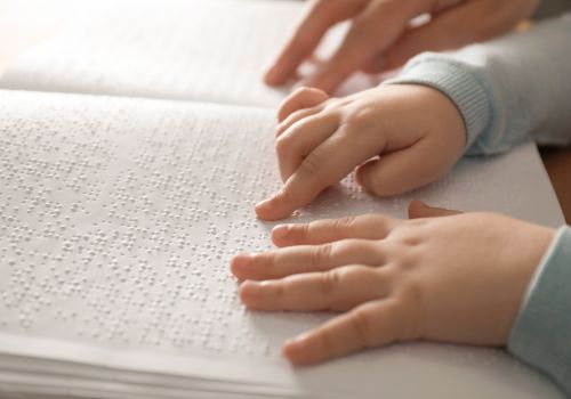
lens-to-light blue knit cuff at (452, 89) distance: 42.0 cm.
